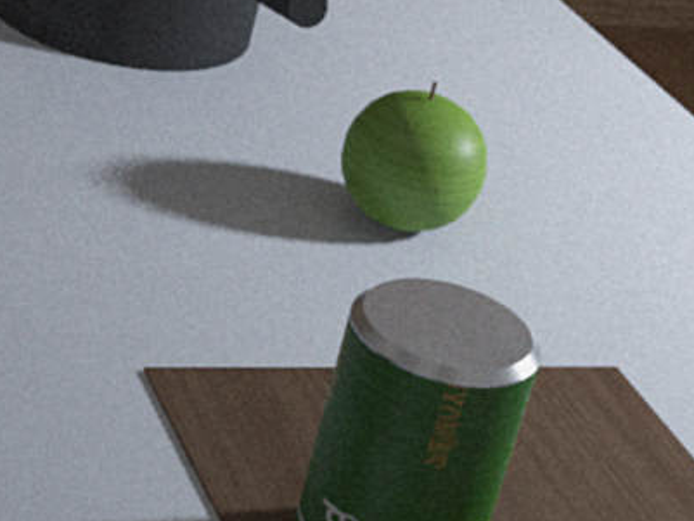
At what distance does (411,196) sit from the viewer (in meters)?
1.071

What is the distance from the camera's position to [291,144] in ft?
3.853

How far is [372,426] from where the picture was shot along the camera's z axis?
0.773 metres

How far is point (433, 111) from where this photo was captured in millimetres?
1078

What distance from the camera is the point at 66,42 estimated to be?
1211 mm

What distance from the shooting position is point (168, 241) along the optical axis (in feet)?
3.404

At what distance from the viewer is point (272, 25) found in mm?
1331

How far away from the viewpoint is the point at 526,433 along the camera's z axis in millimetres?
949

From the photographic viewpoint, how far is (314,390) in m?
0.939
